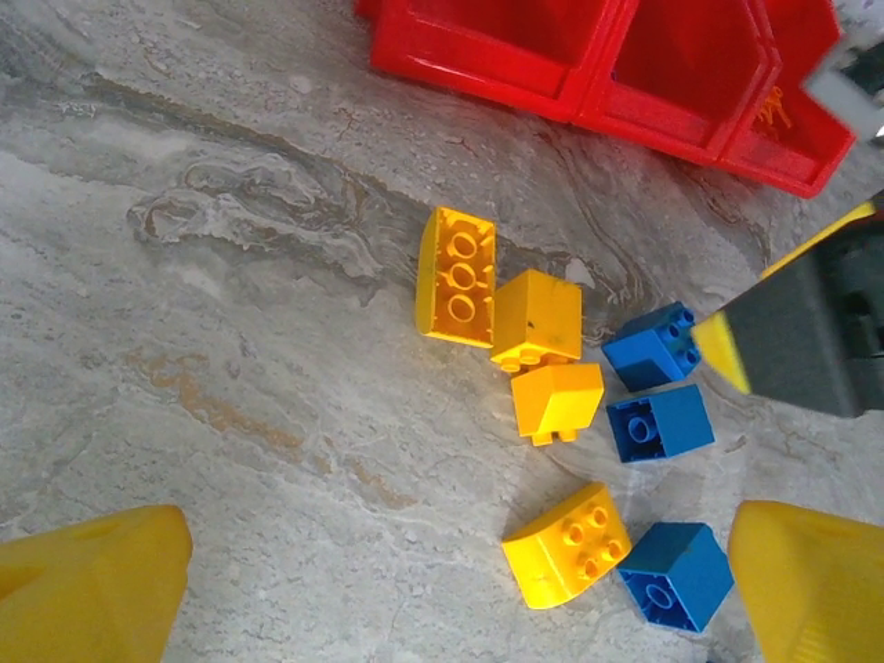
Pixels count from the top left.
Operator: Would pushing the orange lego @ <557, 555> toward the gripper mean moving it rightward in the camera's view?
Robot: No
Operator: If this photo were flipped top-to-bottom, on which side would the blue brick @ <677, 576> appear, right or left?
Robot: Right
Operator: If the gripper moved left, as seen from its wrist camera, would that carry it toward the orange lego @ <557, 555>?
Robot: No
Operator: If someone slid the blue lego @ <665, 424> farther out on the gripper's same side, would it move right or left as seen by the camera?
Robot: Right
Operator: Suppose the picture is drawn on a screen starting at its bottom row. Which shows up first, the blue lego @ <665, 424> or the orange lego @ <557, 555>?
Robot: The orange lego
